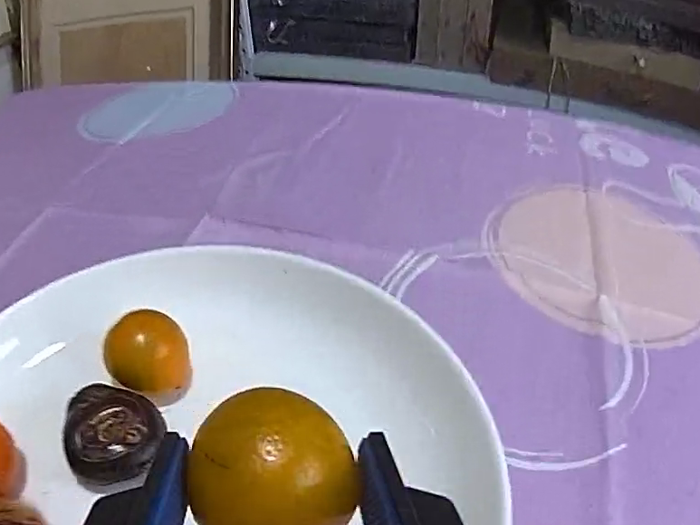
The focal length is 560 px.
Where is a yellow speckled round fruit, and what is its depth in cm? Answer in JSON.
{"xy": [272, 482], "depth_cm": 10.4}
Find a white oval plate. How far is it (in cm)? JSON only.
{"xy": [267, 318], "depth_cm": 26.8}
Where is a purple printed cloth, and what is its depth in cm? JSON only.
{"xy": [699, 387], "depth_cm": 22.6}
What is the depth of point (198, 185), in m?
0.403
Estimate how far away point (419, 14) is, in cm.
105.4
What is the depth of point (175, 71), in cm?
119.7
